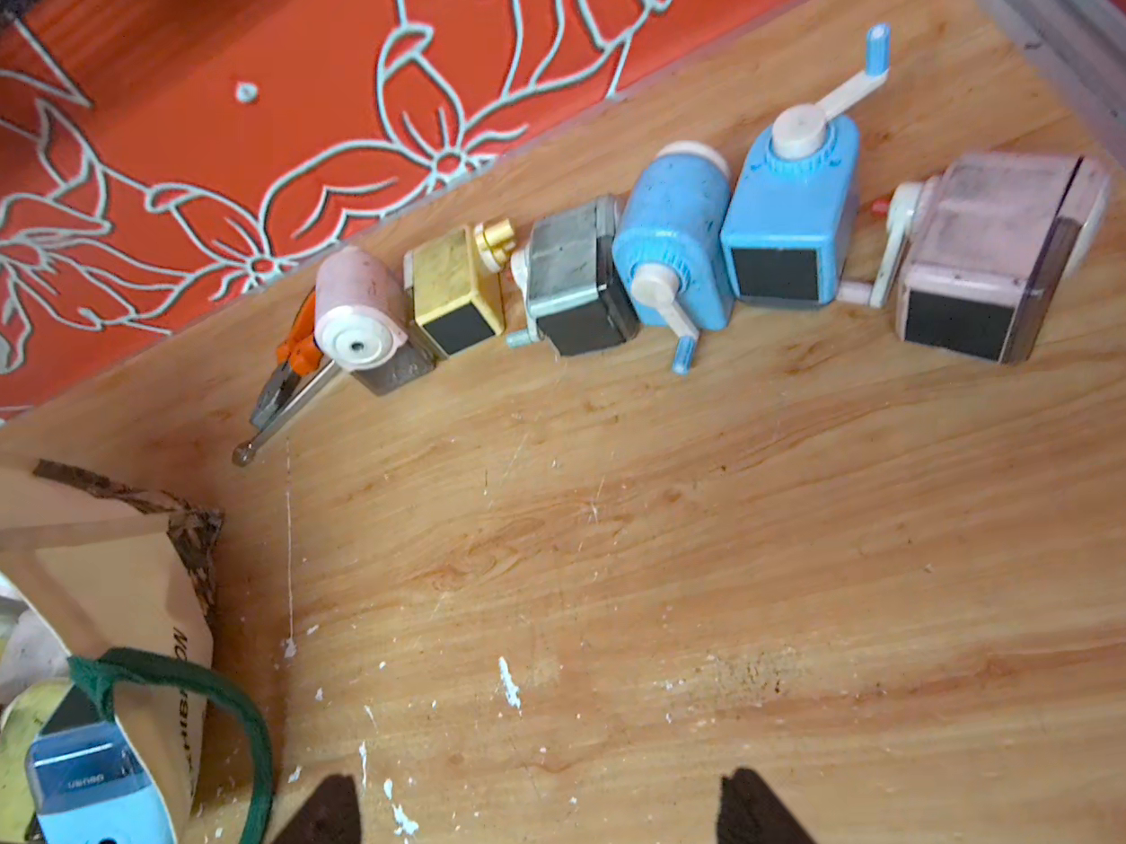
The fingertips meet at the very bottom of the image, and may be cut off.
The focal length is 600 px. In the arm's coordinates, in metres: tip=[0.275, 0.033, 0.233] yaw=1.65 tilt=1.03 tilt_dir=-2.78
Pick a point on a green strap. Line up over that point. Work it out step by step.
Green strap: at (126, 663)
Going straight down, the gripper lands at: (756, 817)
Gap right in the image ≈ -0.274 m
Gap up in the image ≈ 0.061 m
Image right, in the arm's axes = (cos(yaw), sin(yaw)) = (cos(1.65), sin(1.65)) = (-0.079, 0.997)
Image up, in the arm's axes = (-sin(yaw), cos(yaw)) = (-0.997, -0.079)
Move = gap right · image right + gap up · image up = -0.274 · (-0.079, 0.997) + 0.061 · (-0.997, -0.079) = (-0.039, -0.278) m
Target = tip + move = (0.275, 0.033) + (-0.039, -0.278) = (0.236, -0.245) m
Distance to move = √((-0.039)² + (-0.278)²) = 0.281 m
Lined up before the move (within 0.02 m)? 0.281 ≥ 0.02, so no
